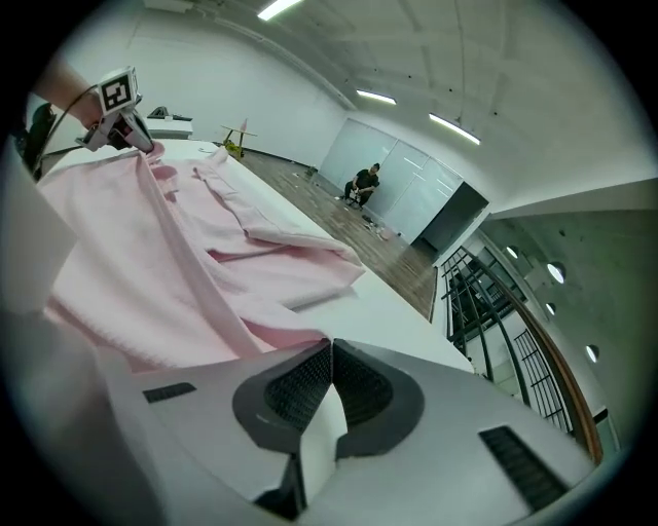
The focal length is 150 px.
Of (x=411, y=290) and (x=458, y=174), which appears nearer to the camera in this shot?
(x=411, y=290)

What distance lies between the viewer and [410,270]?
109.02 inches

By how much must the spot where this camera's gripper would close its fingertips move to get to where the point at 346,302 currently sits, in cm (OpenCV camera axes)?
(3.1, 0.6, 13.2)

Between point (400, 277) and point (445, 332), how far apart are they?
1.02 m

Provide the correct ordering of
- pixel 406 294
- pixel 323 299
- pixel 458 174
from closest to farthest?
pixel 323 299 < pixel 406 294 < pixel 458 174

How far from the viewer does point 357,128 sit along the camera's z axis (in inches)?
166.38

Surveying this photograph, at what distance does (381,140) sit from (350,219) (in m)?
3.32

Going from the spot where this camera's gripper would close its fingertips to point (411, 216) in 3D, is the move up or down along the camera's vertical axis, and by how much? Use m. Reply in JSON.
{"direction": "up", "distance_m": 1.499}

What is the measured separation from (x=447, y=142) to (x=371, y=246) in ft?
12.79

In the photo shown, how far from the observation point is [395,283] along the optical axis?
209.9cm

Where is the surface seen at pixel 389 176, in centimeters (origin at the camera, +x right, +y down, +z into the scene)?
(174.7, -272.4, 419.5)

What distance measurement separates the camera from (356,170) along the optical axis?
4.66 m

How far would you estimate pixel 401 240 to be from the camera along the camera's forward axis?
4009 mm

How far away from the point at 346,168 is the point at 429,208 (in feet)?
9.77

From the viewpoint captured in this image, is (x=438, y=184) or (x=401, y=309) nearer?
(x=401, y=309)

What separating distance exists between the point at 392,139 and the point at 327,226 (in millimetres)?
4069

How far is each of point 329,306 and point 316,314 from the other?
2.7 centimetres

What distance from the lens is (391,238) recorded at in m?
3.64

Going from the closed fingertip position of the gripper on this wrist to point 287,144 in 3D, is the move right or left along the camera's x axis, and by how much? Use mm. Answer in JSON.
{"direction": "left", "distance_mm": 1365}

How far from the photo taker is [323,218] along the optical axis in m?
2.48

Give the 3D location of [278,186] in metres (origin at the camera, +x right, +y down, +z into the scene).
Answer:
(-0.980, -1.431, 2.549)

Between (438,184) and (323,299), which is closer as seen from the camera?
(323,299)

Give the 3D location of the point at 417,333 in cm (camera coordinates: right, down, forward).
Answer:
(17.1, 13.6, 27.0)

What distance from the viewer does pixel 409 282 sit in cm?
238.8

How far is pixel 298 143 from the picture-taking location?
413.7 cm

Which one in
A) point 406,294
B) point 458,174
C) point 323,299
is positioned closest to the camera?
point 323,299

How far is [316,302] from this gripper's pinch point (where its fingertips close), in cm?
10.8
